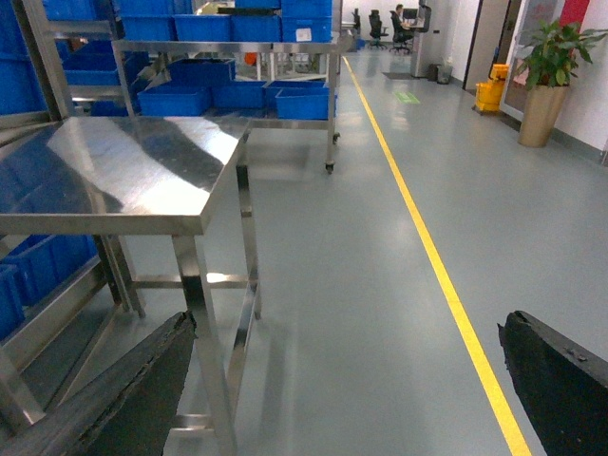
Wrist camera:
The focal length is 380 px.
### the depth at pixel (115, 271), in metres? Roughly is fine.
1.40 m

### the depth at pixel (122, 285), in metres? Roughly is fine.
1.45 m

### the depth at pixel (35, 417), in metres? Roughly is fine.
0.93 m

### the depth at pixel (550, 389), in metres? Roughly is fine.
0.08 m

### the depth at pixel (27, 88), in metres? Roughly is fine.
1.07 m

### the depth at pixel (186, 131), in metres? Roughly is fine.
1.01 m

